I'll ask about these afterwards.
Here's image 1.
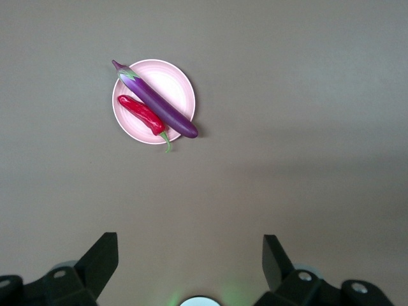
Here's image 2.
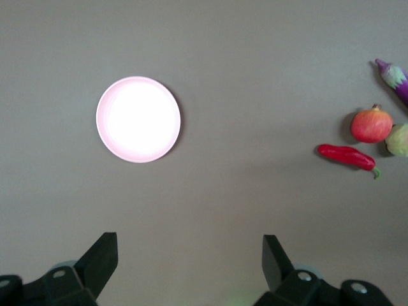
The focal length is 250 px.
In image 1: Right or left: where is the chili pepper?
left
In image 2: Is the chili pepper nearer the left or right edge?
right
